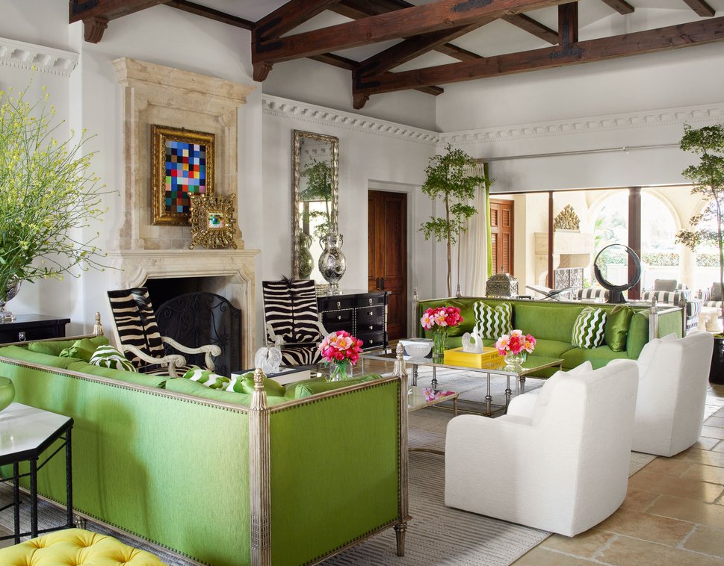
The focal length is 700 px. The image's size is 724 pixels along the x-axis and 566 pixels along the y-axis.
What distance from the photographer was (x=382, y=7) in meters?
7.49

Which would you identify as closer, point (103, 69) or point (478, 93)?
point (103, 69)

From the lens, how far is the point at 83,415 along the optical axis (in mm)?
3151

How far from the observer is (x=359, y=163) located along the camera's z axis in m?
9.06

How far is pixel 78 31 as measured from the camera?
5.67 m

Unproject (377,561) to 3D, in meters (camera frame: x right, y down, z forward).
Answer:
(0.07, 1.23, 3.11)

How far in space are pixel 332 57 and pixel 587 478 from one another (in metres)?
6.50

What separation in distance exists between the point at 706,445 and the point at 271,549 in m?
3.61

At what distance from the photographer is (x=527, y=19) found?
7.98m

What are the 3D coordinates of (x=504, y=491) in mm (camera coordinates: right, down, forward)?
(709, 1038, 3491)

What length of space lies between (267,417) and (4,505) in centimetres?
215

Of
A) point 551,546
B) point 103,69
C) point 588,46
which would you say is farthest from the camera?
point 588,46

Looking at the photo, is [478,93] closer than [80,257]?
No

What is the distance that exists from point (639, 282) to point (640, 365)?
653cm

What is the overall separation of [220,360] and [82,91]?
2.75 metres

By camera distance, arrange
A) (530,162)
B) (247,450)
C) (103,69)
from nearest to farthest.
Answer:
(247,450), (103,69), (530,162)

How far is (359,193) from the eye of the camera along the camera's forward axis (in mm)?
9074

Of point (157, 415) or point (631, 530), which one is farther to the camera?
point (631, 530)

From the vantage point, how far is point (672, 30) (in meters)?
7.31

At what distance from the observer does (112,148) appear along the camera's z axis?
5832 millimetres

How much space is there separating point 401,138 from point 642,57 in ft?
10.5

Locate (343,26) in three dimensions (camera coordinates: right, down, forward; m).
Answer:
(-0.17, -2.39, 6.51)

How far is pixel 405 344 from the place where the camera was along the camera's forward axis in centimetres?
594
